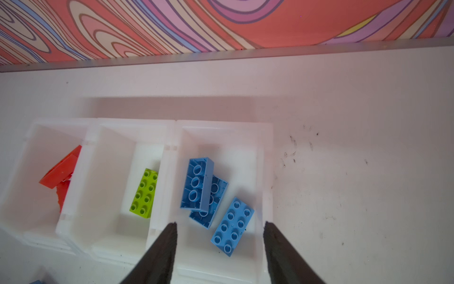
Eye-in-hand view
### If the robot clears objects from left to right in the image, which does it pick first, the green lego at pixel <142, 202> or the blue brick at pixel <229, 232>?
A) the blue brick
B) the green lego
B

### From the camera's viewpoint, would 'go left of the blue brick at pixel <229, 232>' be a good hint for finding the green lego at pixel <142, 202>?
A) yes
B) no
A

